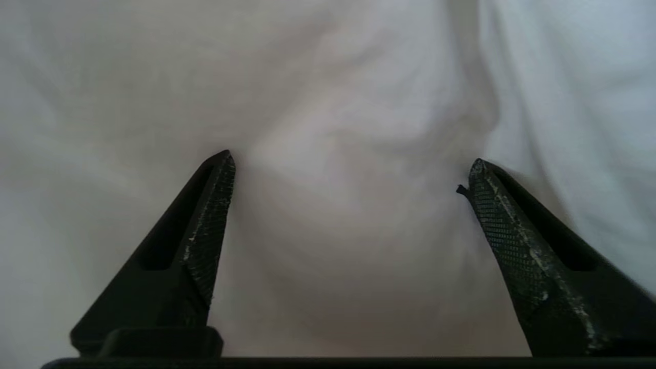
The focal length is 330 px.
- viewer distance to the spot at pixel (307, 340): 0.150 m
